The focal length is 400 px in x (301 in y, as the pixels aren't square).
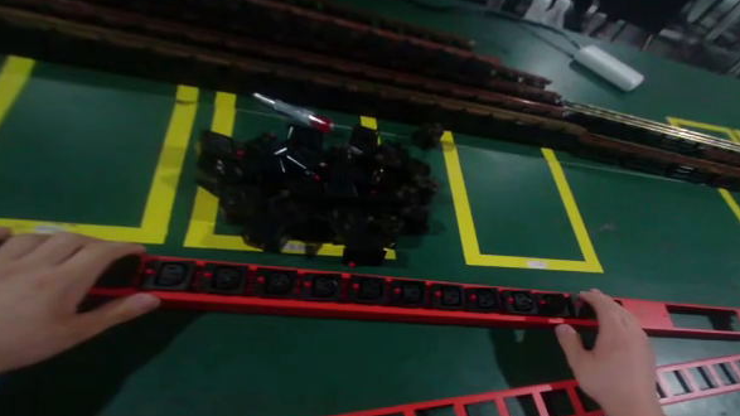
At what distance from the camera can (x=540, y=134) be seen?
0.65 metres

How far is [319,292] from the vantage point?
34.7 centimetres

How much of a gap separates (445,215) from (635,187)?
0.38 metres

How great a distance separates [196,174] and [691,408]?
2.032ft

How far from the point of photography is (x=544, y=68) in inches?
35.83

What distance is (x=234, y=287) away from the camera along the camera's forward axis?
33.9 centimetres

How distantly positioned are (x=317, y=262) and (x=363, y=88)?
34.2 cm

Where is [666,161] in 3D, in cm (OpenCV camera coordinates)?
(50.2, -10.8, 66.8)

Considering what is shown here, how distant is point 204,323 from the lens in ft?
1.07

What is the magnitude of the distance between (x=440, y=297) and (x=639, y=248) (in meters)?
0.36

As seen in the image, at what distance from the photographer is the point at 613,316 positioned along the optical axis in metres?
0.31

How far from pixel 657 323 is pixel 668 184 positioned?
1.398 ft

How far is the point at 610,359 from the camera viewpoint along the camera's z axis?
288mm

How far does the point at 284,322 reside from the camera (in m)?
0.33

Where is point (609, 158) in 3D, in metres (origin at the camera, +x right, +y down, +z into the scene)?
(0.388, -0.106, 0.656)

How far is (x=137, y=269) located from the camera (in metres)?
0.34

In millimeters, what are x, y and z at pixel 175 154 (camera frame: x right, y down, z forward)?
(-193, -60, 496)
